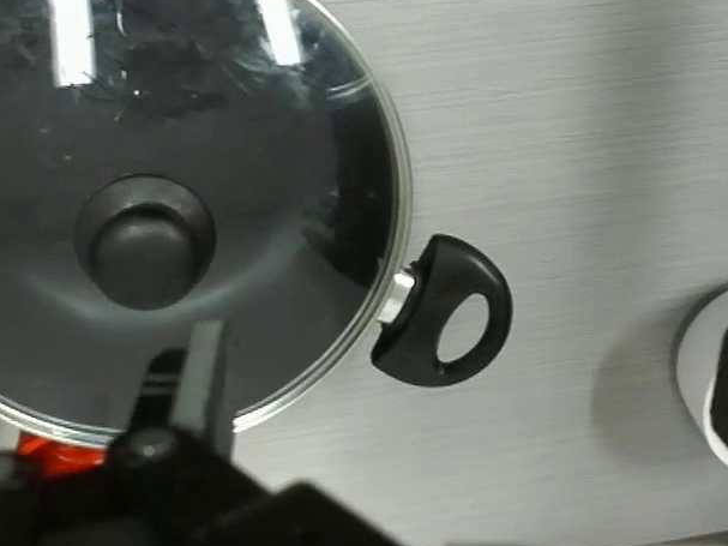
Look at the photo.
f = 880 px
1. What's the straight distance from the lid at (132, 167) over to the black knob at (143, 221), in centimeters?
About 3.2 cm.
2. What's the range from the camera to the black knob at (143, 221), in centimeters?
About 35.7 cm.
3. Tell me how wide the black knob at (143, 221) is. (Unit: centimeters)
About 5.5 cm.
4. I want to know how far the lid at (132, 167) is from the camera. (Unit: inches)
About 14.9 in.
